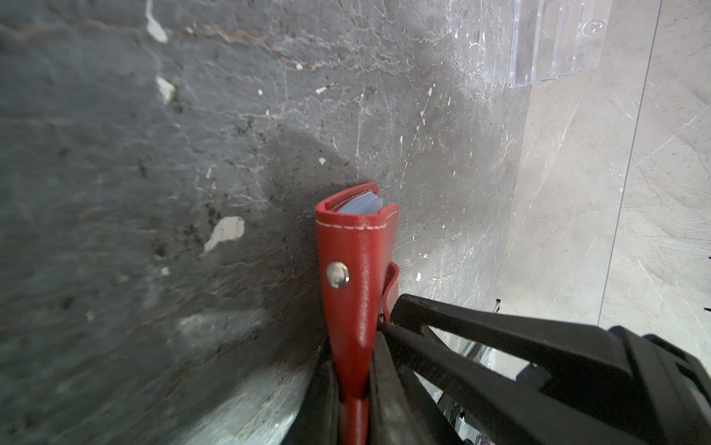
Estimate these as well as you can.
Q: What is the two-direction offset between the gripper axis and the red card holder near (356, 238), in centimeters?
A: 0.1 centimeters right; 5.2 centimeters up
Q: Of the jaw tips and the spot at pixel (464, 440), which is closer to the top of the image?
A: the jaw tips
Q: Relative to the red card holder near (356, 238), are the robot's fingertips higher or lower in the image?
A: lower
